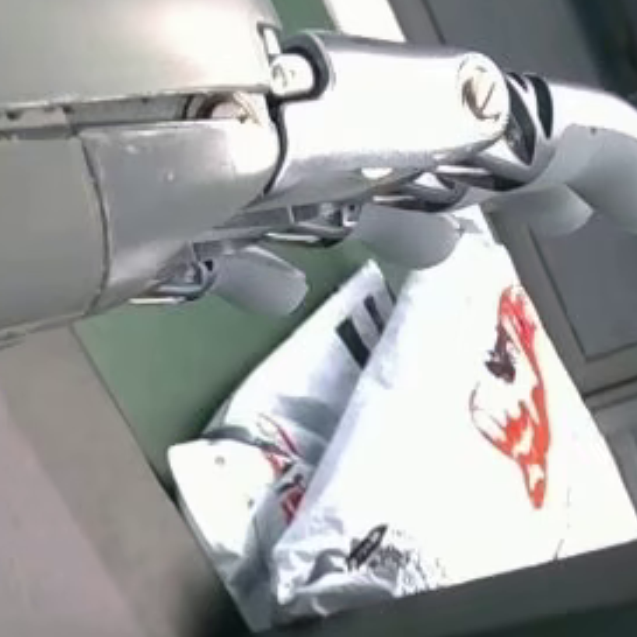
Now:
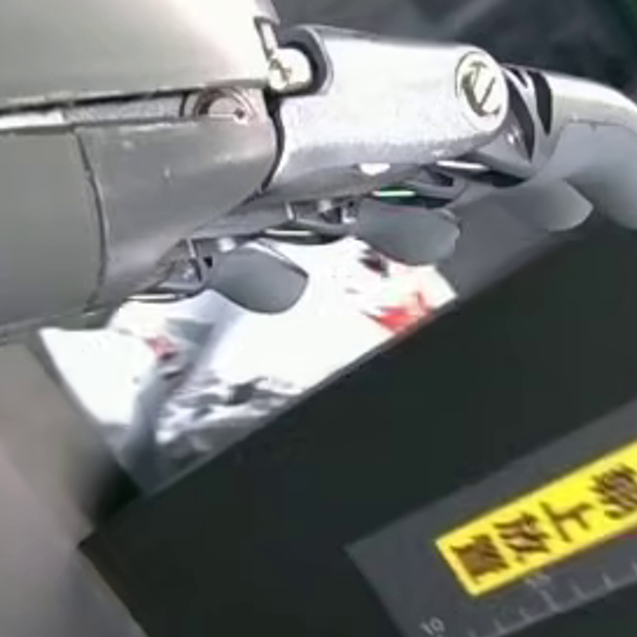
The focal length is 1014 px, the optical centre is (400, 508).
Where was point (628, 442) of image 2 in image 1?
out of view
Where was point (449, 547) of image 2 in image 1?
out of view
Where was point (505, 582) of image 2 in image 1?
out of view
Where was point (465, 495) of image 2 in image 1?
out of view
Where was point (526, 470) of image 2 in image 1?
out of view
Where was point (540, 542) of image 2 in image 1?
out of view
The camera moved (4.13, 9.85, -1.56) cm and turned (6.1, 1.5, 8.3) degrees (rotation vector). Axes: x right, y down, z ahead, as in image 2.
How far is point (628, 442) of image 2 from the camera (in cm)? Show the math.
Same point in image 1: out of view, so can't triangulate
Estimated depth ≈ 27.5 cm
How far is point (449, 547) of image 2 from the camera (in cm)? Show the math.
Same point in image 1: out of view, so can't triangulate
Estimated depth ≈ 30.6 cm
